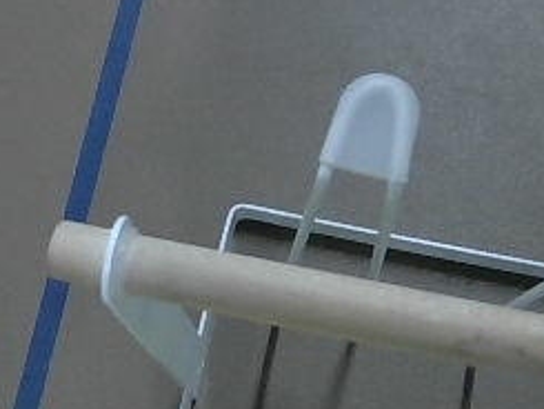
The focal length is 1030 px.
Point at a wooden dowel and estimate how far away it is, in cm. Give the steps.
Location: (263, 292)
Edges: (504, 365), (515, 310)
Size in the image = sqrt((515 - 504)**2 + (365 - 310)**2) = 56 px
Physical size ~ 1.1 cm
Distance from the camera = focal length * physical size / size in the image = 1030 * 1.1 / 56 = 20.2 cm
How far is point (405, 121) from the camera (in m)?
0.24
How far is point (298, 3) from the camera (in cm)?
42.5
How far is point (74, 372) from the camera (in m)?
0.40
